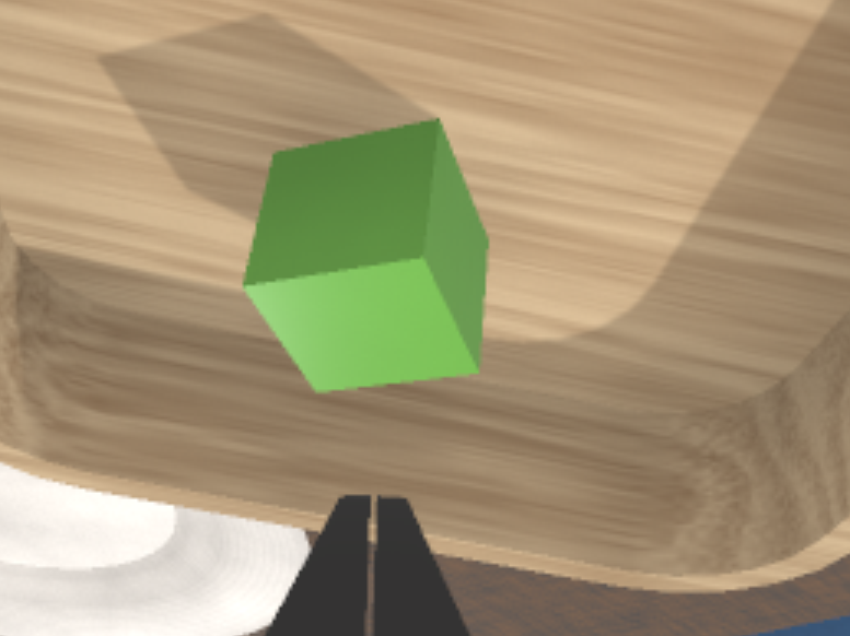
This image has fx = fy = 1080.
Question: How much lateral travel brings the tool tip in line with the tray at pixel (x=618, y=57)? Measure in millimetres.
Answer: right: 34 millimetres

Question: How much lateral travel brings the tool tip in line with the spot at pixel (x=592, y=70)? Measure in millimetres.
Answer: right: 31 millimetres

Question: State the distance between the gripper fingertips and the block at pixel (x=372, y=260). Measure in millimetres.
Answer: approximately 44 millimetres

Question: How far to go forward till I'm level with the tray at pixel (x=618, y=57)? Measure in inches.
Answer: approximately 2.5 inches

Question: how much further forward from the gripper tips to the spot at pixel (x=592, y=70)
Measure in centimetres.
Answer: approximately 6.5 centimetres

